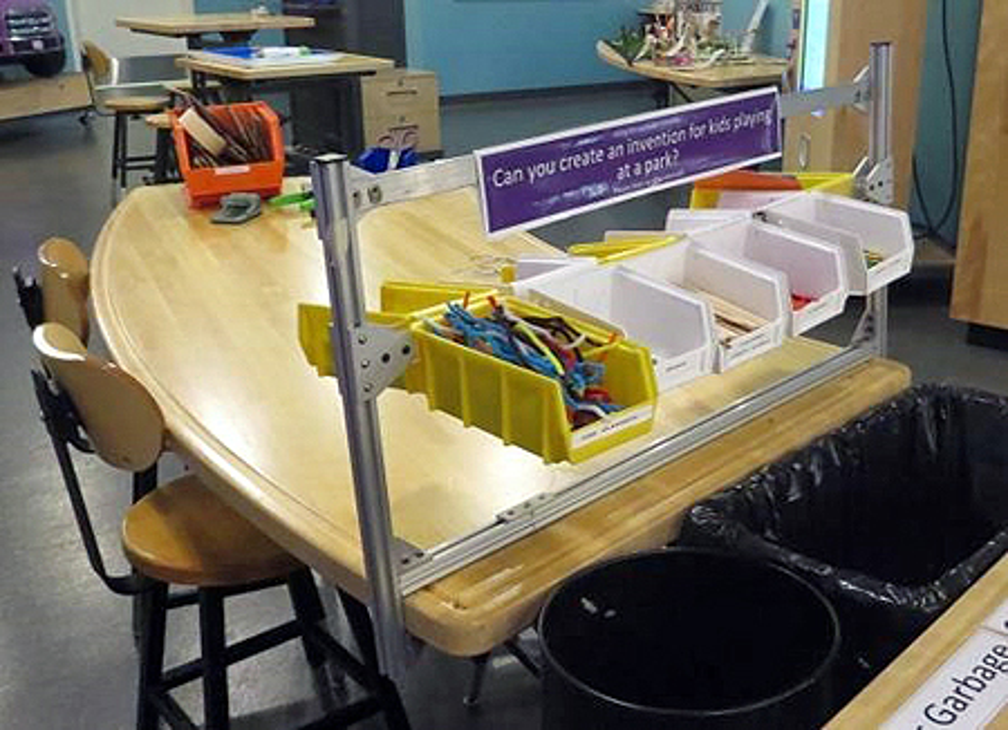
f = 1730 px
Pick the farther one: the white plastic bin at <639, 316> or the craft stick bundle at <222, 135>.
the craft stick bundle
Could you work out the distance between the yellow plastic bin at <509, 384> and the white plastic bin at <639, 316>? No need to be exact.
0.4 m
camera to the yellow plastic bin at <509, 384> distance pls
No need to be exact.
2.1 m
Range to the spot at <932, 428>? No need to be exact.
2.7 m
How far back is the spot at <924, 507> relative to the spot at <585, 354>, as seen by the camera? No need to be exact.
0.6 m
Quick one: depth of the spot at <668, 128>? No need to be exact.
2.4 m
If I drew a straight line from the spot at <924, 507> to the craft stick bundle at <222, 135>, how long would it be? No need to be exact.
2.2 m
